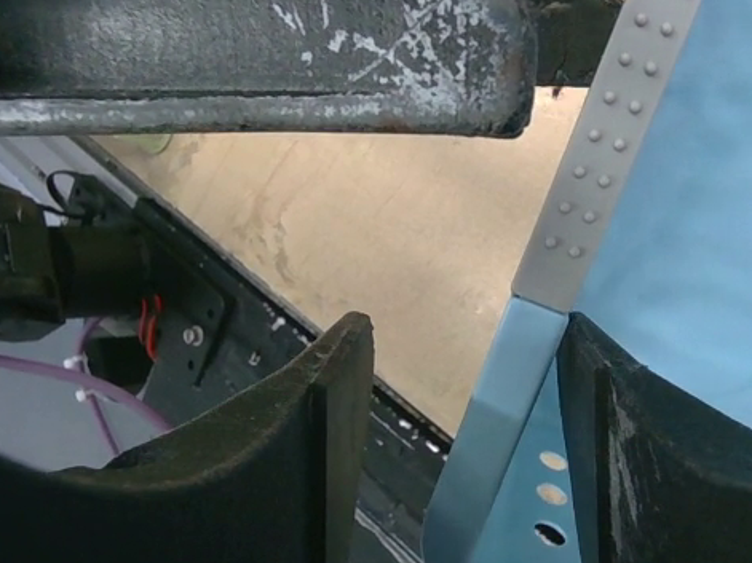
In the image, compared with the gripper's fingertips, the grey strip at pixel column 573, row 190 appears higher.
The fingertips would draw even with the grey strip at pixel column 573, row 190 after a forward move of 0.5 in.
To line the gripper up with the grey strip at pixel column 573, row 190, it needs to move 0.8 in to the right.
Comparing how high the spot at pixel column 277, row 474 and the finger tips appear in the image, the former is lower.
